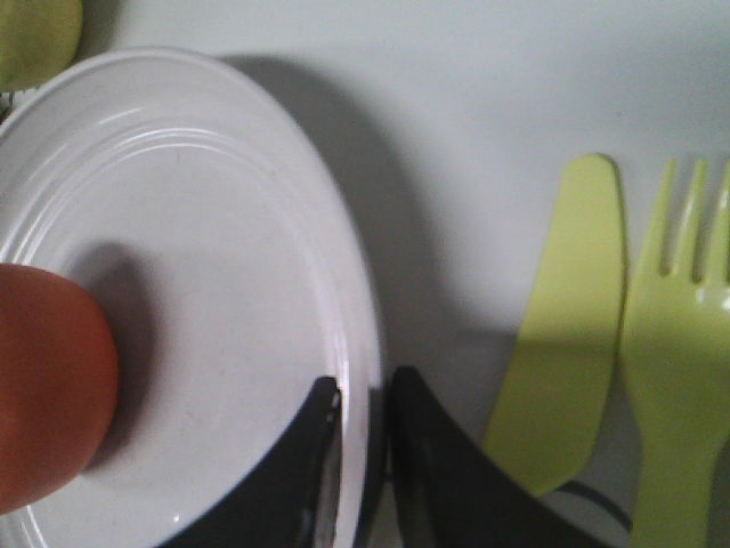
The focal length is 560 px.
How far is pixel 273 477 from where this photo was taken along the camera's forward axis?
0.251 ft

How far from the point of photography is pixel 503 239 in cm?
14.1

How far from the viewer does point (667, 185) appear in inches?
4.87

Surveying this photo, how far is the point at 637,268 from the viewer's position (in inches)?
4.86

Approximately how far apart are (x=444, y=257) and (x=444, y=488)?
8.1 cm

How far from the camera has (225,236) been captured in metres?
0.168

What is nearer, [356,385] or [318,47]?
[356,385]

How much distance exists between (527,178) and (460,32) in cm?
4.7

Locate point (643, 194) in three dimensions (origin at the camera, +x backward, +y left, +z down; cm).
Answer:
(-12.6, -6.3, -1.5)

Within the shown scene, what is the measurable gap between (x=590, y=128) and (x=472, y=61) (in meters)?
0.037

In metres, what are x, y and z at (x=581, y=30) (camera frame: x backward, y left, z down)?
(-0.141, -0.055, -0.057)

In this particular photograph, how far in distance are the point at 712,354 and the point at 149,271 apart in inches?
6.06

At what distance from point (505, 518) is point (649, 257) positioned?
0.260 ft

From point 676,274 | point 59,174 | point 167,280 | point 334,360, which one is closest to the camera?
point 676,274

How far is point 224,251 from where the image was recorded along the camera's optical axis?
0.168 m

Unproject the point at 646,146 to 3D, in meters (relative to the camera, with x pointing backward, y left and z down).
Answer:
(-0.129, -0.065, -0.026)

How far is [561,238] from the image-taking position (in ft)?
0.433

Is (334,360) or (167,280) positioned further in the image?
(167,280)

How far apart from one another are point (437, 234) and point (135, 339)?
102 millimetres

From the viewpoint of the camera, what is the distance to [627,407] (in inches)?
4.74

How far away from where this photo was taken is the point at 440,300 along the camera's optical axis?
0.478 ft

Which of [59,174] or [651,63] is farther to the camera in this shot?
[59,174]

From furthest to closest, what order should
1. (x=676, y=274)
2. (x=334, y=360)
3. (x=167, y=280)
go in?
(x=167, y=280) → (x=334, y=360) → (x=676, y=274)
